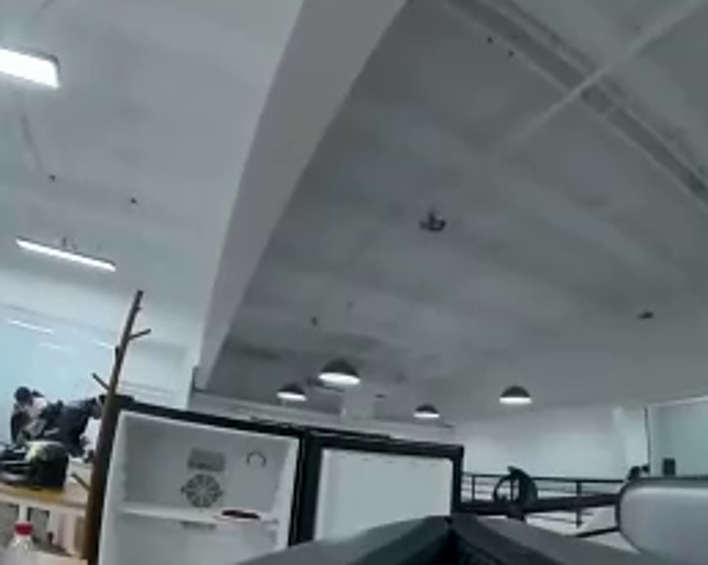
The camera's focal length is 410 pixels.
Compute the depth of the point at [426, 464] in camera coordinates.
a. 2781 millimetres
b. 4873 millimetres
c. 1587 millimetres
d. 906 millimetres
d
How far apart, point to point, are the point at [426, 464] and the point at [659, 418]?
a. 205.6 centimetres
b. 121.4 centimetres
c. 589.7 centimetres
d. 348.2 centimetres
c
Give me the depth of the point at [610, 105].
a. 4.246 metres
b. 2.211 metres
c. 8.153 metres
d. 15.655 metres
b
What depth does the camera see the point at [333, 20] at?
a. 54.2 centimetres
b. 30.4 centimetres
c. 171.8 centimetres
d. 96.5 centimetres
d
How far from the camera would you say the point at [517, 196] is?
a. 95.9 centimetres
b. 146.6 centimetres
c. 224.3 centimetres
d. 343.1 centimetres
d
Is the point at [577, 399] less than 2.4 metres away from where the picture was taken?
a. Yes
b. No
b
